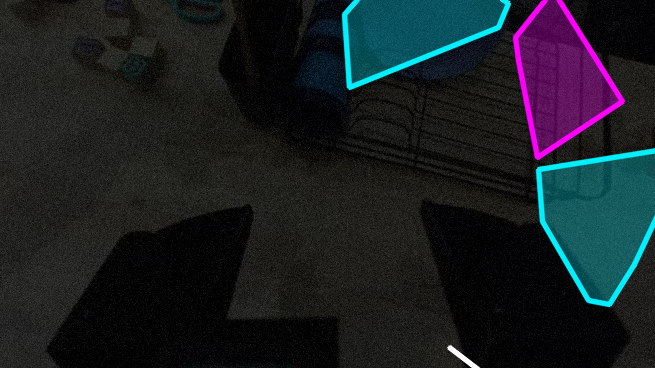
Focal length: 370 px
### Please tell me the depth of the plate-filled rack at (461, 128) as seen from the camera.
534 millimeters

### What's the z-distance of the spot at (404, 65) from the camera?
525 millimeters

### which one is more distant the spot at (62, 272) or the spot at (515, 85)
the spot at (515, 85)

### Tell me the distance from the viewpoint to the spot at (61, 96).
496 millimeters

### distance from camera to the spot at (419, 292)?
456 millimeters

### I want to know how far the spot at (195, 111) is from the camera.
506 millimeters

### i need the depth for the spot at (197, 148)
489 millimeters

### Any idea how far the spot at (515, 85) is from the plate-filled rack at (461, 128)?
122 millimeters

